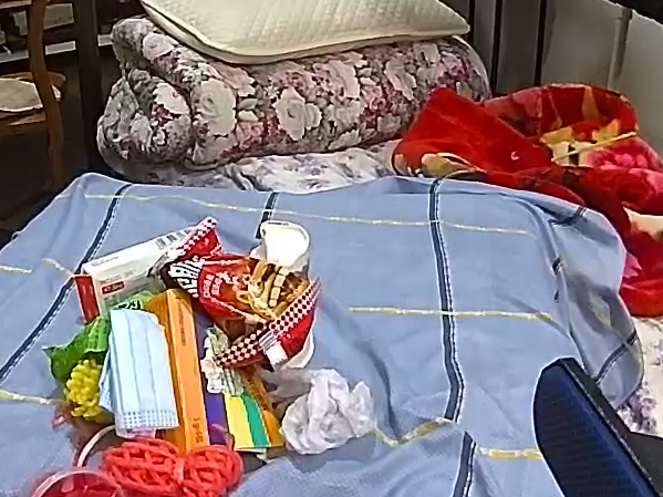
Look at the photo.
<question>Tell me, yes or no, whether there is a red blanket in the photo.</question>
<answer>Yes, there is.</answer>
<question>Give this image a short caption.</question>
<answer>Assorted small items piled on a bed</answer>
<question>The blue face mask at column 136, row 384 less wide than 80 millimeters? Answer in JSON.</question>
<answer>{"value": true}</answer>
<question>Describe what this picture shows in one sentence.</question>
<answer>A pile of small items, including a face mask, a red snack packet, boxes and a bundle of red cord, sits on a blue striped cloth on a bed, with a rolled floral quilt, a pillow and a red blanket behind.</answer>
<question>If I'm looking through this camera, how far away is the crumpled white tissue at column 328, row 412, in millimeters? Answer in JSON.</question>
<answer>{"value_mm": 352}</answer>
